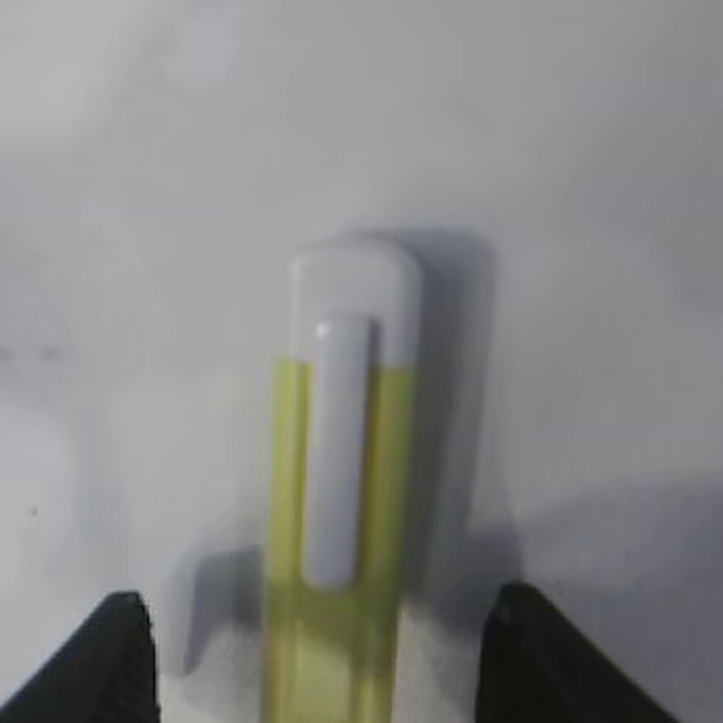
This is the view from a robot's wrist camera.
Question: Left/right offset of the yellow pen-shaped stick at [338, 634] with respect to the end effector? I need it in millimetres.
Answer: 3mm right

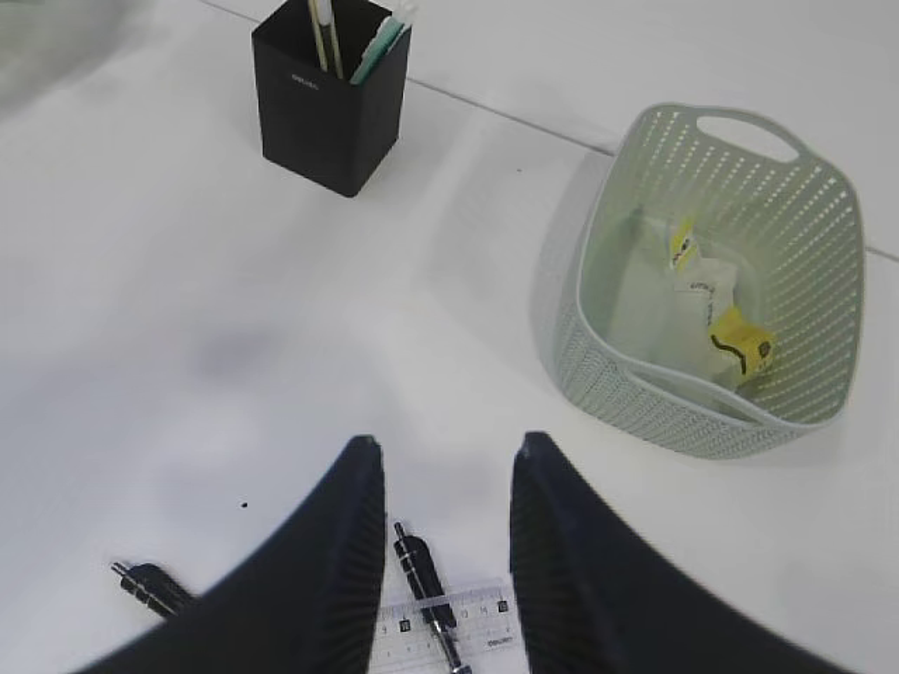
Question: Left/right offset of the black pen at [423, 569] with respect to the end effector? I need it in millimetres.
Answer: 9mm left

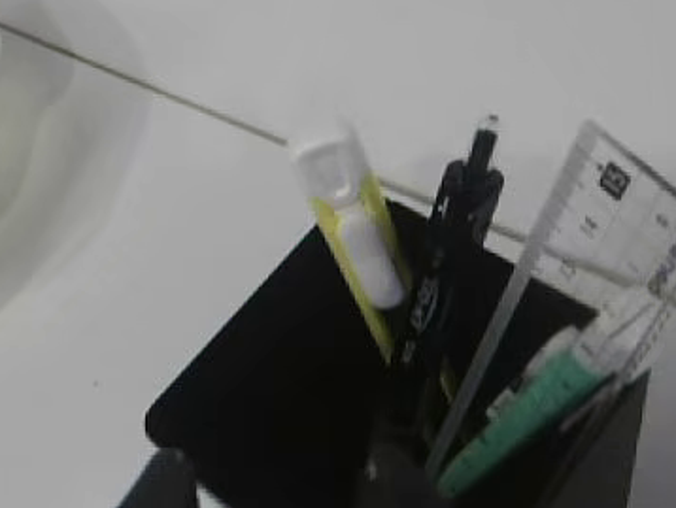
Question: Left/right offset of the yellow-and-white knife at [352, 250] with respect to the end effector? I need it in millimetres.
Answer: 19mm right

